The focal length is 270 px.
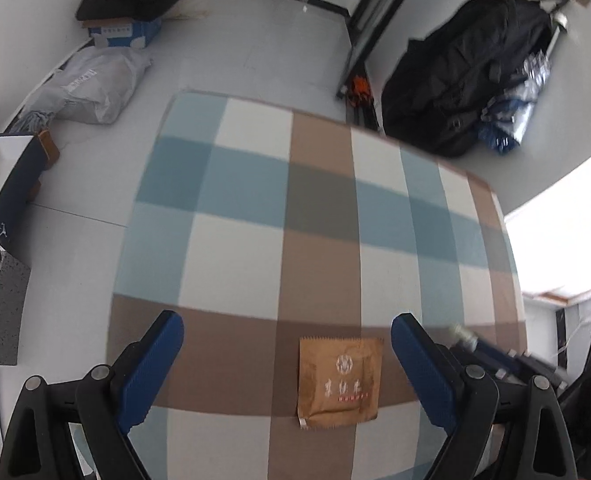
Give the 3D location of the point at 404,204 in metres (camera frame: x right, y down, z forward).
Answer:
(0.104, -0.034, 0.244)

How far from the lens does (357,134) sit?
260mm

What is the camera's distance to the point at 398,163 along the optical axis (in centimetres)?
26.4

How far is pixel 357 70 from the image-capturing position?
86.5cm

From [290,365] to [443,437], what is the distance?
166 millimetres

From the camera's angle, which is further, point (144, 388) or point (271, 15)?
point (271, 15)

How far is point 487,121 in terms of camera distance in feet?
1.137

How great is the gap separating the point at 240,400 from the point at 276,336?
1.81 inches

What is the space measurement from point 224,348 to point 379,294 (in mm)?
119

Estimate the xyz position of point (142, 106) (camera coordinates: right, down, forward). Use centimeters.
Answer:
(-48.1, -42.9, 68.7)

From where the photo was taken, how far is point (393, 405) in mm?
166

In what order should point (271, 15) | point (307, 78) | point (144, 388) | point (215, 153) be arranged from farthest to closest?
point (271, 15)
point (307, 78)
point (215, 153)
point (144, 388)

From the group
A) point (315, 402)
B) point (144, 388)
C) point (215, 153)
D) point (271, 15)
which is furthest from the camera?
point (271, 15)

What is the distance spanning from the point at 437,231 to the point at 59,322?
70.9 centimetres

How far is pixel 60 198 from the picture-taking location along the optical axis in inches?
19.74

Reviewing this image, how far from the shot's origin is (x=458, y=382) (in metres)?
0.062

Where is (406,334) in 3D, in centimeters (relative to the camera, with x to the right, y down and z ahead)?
(4.2, 3.6, 9.3)

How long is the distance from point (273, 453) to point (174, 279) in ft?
0.415

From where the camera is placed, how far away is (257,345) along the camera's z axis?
155mm

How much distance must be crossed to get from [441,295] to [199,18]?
5.227ft

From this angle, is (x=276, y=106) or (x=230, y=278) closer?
(x=230, y=278)

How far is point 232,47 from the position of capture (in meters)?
0.957
